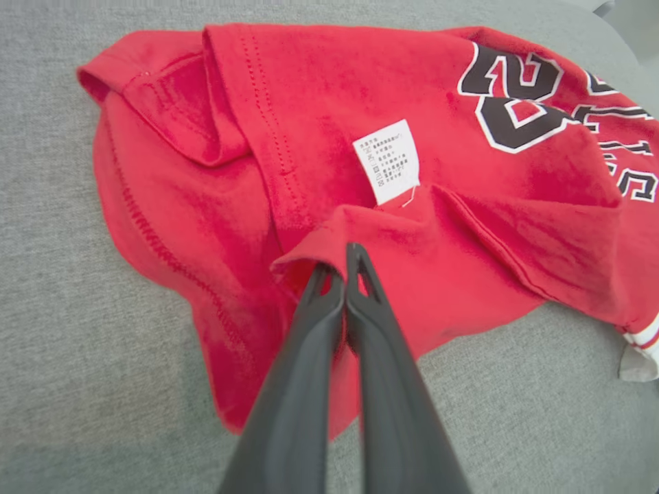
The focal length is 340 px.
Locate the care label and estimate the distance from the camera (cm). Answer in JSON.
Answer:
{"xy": [388, 161], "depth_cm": 15.3}

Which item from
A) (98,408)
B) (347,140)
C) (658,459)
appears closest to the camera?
(98,408)

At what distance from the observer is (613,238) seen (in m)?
0.169

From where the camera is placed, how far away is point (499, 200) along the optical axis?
6.96 inches

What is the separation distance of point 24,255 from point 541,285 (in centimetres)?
24.5

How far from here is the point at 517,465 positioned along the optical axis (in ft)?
0.588

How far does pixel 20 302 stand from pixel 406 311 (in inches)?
5.74

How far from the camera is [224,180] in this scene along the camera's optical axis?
0.145m

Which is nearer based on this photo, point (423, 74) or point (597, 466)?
point (423, 74)

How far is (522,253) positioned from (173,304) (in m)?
0.180

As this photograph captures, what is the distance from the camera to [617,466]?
21.6 cm

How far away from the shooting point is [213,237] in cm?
13.8

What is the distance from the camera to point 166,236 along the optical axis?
129mm

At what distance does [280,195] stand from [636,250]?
225mm

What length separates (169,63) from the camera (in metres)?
0.139

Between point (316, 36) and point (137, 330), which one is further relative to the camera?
point (316, 36)

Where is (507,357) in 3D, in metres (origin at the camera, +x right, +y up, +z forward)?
(0.101, -0.063, 0.190)

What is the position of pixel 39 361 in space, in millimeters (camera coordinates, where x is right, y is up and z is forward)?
(-100, -40, 114)
